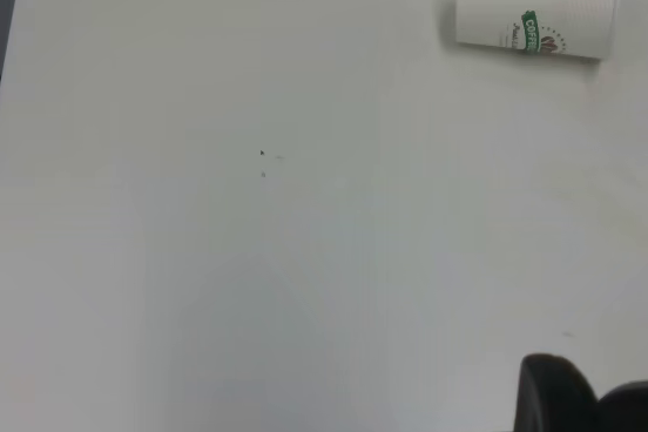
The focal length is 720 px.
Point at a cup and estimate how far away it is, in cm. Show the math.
Location: (535, 5)
Edge pixels: (454, 6), (616, 6)
Size in pixels = 616 - 454 = 162 px
True size ≈ 12.2 cm
Distance = focal length * true size / size in pixels = 720 * 12.2 / 162 = 54.2 cm
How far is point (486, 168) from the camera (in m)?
0.557
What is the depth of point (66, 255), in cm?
53.8
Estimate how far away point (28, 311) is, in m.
0.519
